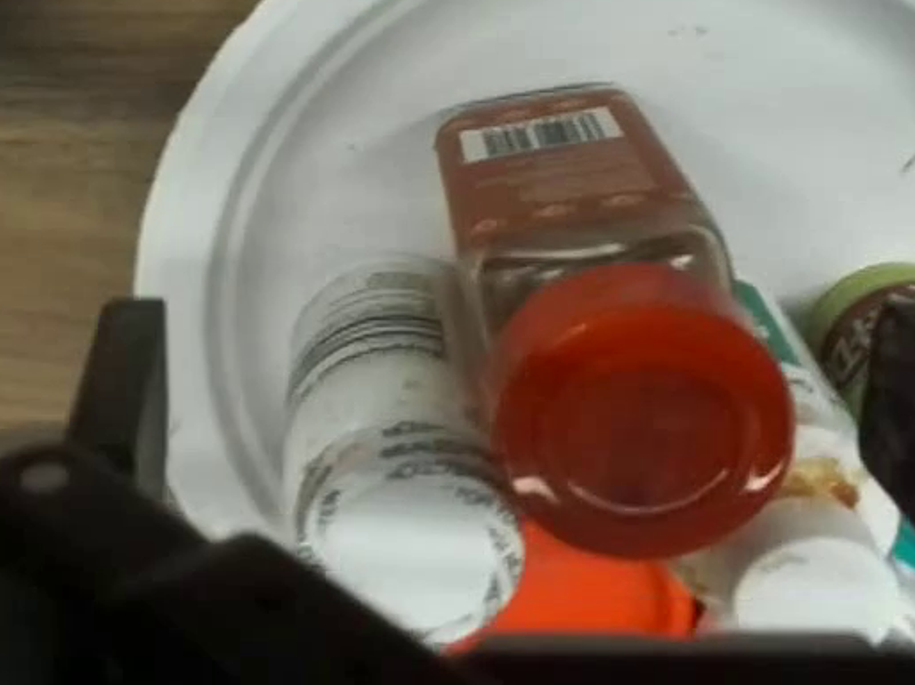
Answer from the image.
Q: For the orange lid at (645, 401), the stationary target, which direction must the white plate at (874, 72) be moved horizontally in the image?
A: left
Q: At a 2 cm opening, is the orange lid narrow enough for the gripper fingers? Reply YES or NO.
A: NO.
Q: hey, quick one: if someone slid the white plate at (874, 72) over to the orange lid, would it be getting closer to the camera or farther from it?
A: closer
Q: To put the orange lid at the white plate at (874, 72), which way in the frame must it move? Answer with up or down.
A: up
